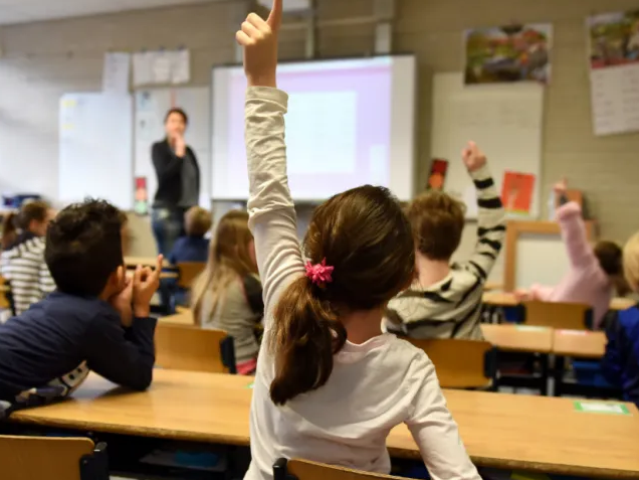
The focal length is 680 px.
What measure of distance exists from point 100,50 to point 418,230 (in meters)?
6.11

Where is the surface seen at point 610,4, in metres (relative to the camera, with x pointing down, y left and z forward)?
(-1.89, -2.34, 5.52)

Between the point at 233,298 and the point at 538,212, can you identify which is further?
the point at 538,212

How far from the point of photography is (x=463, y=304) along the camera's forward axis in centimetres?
217

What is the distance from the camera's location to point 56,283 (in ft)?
5.63

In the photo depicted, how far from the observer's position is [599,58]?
18.2 feet

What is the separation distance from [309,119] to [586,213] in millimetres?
2543

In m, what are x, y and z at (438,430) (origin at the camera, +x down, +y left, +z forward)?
(0.29, -0.18, 1.06)

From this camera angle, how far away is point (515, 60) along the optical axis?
5731mm

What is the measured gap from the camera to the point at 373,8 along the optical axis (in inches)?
240

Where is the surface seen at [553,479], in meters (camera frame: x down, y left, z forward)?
(0.49, -0.48, 1.41)

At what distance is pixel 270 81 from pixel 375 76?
494 cm

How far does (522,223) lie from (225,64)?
3.12 meters

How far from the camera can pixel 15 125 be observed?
785 centimetres

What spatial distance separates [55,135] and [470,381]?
22.1ft

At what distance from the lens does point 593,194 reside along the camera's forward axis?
5651mm

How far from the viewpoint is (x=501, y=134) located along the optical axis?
5.80m

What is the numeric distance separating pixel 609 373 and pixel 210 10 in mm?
5552

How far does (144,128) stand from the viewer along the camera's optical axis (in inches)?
280

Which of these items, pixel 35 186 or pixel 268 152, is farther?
pixel 35 186

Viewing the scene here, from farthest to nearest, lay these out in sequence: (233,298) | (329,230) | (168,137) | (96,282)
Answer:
1. (168,137)
2. (233,298)
3. (96,282)
4. (329,230)

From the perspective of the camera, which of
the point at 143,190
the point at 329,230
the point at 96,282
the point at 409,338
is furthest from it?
the point at 143,190

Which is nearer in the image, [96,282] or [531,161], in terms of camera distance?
[96,282]
